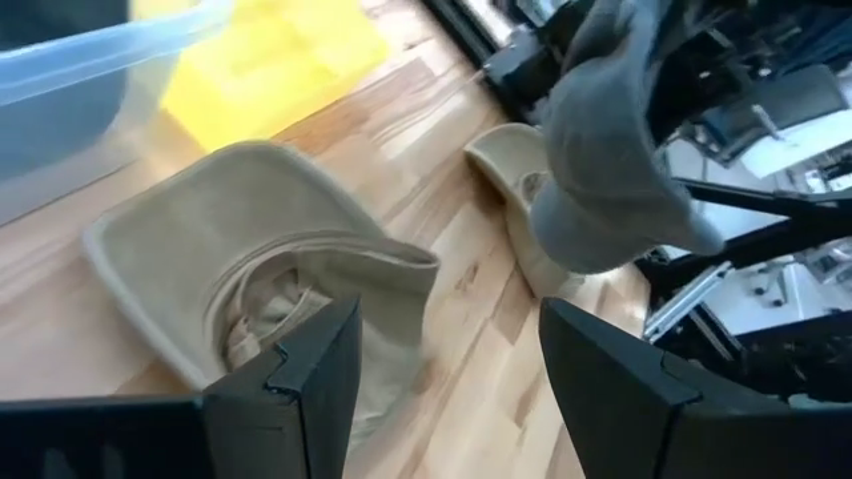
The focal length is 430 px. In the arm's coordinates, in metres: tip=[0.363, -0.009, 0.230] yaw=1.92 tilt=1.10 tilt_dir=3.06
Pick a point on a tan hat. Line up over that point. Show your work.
Tan hat: pixel (266, 278)
Where the gripper would land: (209, 441)
Offset right in the image ≈ 0.005 m
Offset up in the image ≈ 0.106 m
Image right, in the arm's axes = (cos(yaw), sin(yaw)) = (cos(1.92), sin(1.92)) = (-0.342, 0.940)
Image up, in the arm's axes = (-sin(yaw), cos(yaw)) = (-0.940, -0.342)
Move = offset right × image right + offset up × image up = 0.005 × (-0.342, 0.940) + 0.106 × (-0.940, -0.342) = (-0.101, -0.032) m
Target = tip + move = (0.363, -0.009) + (-0.101, -0.032) = (0.262, -0.041) m
Length of the move = √((-0.101)² + (-0.032)²) = 0.106 m
Lined up already (within 0.02 m)? 0.106 ≥ 0.02, so no
